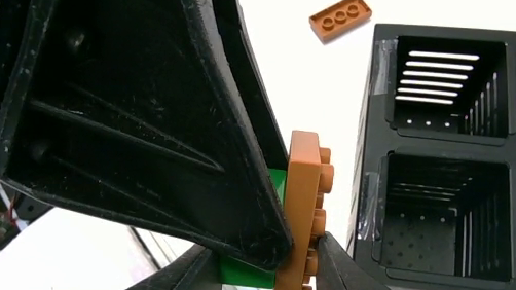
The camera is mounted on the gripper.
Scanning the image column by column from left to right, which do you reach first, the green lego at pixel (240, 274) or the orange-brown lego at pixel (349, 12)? the green lego
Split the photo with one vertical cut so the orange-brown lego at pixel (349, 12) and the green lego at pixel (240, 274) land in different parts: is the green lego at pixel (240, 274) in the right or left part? left
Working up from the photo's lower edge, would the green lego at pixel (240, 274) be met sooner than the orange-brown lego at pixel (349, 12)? yes
